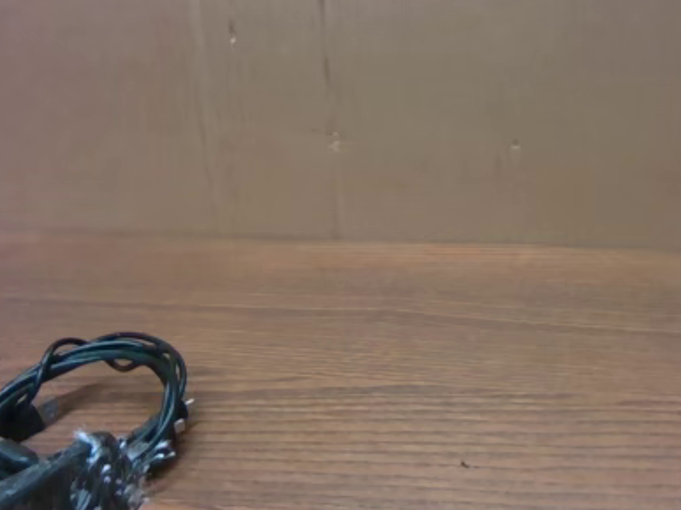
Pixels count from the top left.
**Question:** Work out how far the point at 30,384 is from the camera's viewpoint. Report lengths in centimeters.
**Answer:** 40 centimeters

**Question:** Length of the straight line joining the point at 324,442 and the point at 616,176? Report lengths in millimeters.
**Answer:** 403 millimeters

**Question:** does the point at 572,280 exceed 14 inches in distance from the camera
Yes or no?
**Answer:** yes

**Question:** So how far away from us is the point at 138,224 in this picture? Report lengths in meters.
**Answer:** 0.73 meters

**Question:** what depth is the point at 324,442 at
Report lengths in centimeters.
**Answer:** 37 centimeters

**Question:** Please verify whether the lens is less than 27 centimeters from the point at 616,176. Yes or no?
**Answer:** no

